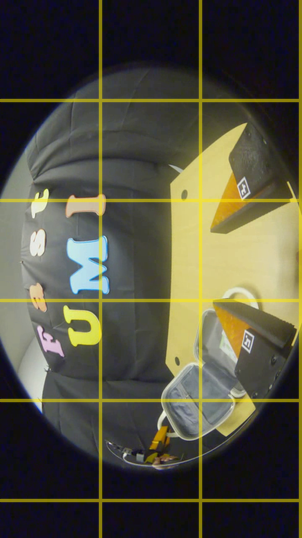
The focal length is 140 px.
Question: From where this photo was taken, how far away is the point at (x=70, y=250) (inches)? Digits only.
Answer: 25.7

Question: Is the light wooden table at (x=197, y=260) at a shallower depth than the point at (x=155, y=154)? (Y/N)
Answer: Y.

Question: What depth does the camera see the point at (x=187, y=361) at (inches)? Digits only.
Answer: 20.3

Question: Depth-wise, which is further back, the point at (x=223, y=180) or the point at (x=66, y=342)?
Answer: point at (x=66, y=342)

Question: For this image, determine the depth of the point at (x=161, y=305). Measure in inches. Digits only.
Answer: 32.9

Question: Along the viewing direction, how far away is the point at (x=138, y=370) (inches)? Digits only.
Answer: 32.7

